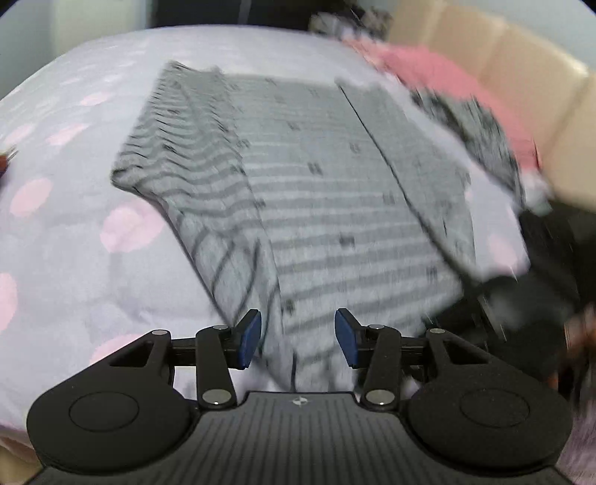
Question: Need depth of the spot at (428, 30) from the camera.
1: 0.623 m
2: 1.082 m
3: 1.877 m
Answer: 2

Question: What's nearer the camera in this picture, the spot at (478, 167) or the spot at (225, 264)?
1: the spot at (225, 264)
2: the spot at (478, 167)
Answer: 1

Question: Using depth, how far is the bedsheet at pixel (67, 231) from the spot at (154, 274)?
1: 0.258 m
2: 0.124 m
3: 0.179 m
4: 0.371 m
Answer: 2

Question: I'd like the distance from the camera to the bedsheet at pixel (67, 231).
1: 0.214 m
2: 0.446 m
Answer: 1

Question: Is it the case that the spot at (358, 100) is closer to the camera than the spot at (227, 16)?
1: No
2: Yes
Answer: 2

Question: which of the spot at (237, 74) and the spot at (154, 274) does the camera see from farther away
1: the spot at (154, 274)
2: the spot at (237, 74)
Answer: 2

